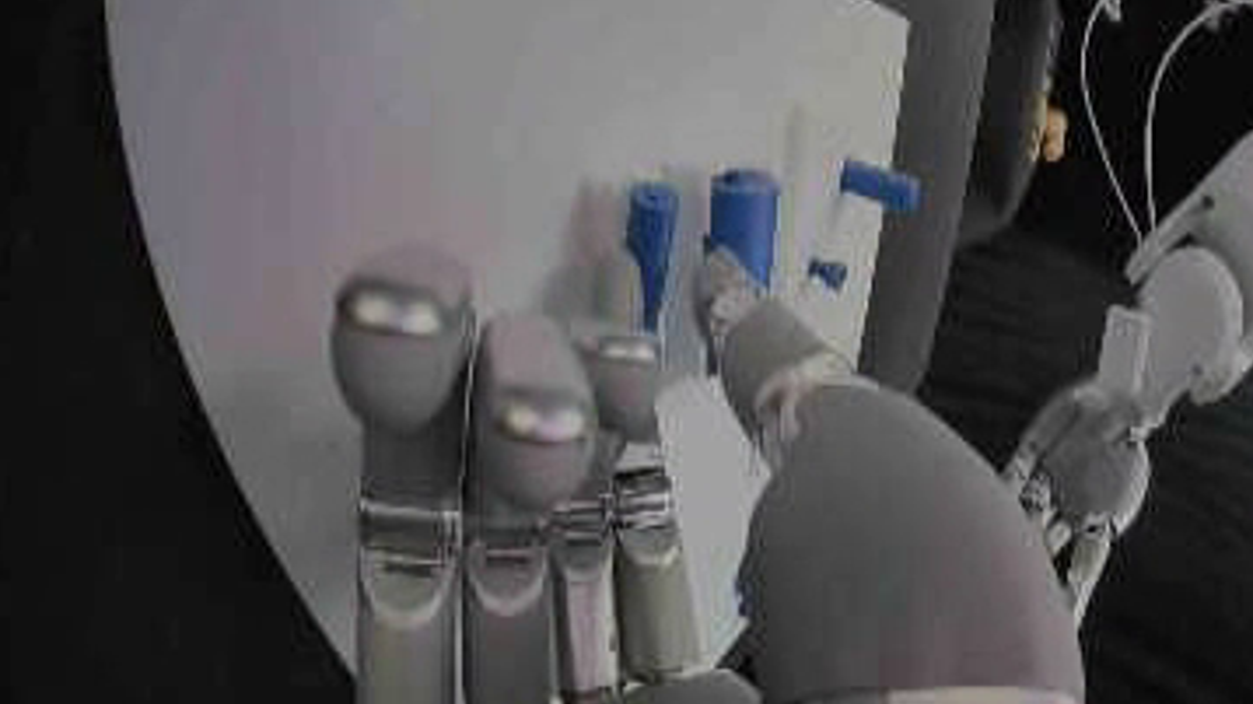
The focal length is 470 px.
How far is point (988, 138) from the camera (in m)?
1.063
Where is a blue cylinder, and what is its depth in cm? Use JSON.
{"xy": [743, 197], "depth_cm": 14.0}
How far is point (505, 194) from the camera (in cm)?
11.0
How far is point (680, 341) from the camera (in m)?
0.184
